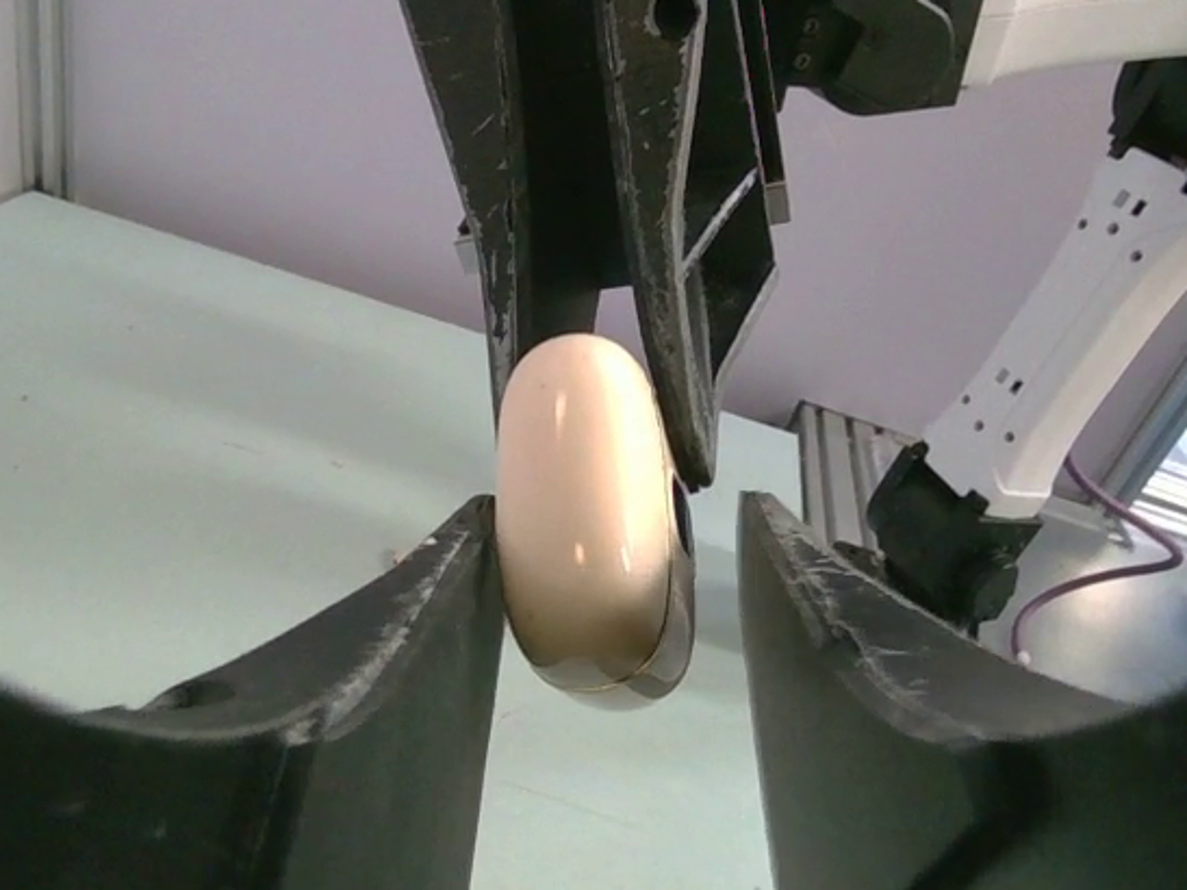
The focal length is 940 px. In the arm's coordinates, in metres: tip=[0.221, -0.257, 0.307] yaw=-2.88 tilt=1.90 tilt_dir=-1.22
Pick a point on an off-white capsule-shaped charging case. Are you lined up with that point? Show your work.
Off-white capsule-shaped charging case: pixel (593, 535)
Where the gripper would land, going straight down: (619, 515)
Offset right in the image: about -0.007 m
Offset up in the image: about -0.025 m
Image right, in the arm's axes = (cos(yaw), sin(yaw)) = (cos(-2.88), sin(-2.88)) = (-0.966, -0.259)
Image up, in the arm's axes = (-sin(yaw), cos(yaw)) = (0.259, -0.966)
Move = offset right * image right + offset up * image up = -0.007 * (-0.966, -0.259) + (-0.025) * (0.259, -0.966) = (0.000, 0.026) m
Target = tip + move = (0.221, -0.257) + (0.000, 0.026) = (0.221, -0.231) m
Length of the move = sqrt(0.000^2 + 0.026^2) = 0.026 m
Lined up (within 0.02 m)? 0.026 >= 0.02, so no
